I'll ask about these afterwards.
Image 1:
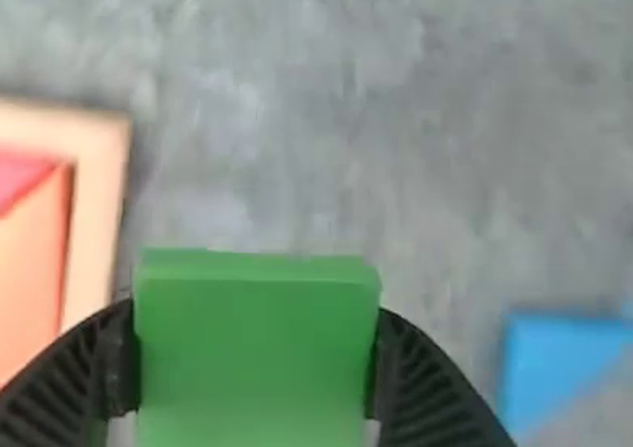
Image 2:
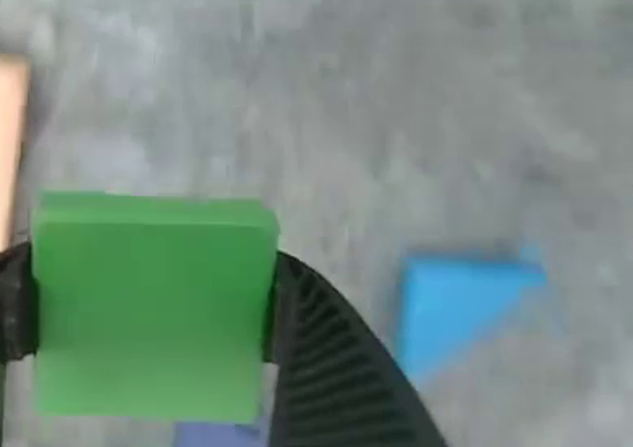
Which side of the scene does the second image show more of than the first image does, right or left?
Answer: right
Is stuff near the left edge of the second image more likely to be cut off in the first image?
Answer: no
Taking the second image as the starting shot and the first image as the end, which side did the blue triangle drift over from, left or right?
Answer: left
